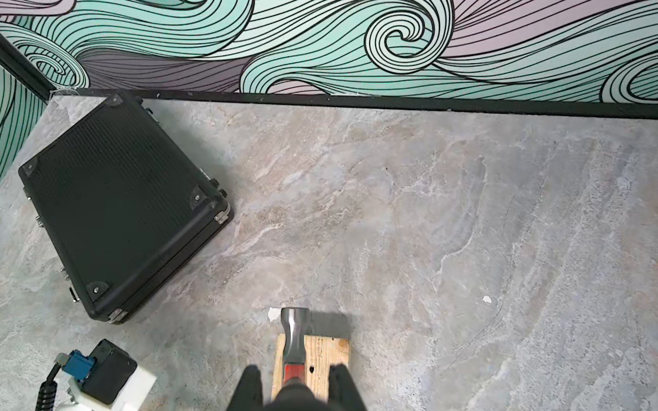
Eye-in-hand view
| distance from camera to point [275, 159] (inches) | 20.2 |
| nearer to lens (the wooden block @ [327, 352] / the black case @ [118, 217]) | wooden block |
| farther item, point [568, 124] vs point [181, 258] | point [568, 124] |
